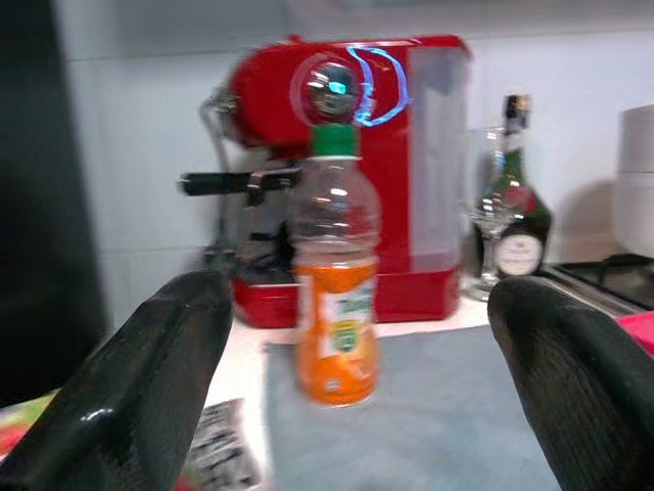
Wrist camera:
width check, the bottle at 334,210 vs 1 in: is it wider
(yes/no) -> Yes.
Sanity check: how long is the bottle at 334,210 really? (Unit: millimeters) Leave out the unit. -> 182
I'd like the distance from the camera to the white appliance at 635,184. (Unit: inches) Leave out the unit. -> 17.6
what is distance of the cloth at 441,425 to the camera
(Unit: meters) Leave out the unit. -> 0.252
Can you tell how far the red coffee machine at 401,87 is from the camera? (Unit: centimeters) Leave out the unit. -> 38.1
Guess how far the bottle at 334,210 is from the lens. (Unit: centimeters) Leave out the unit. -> 25.9
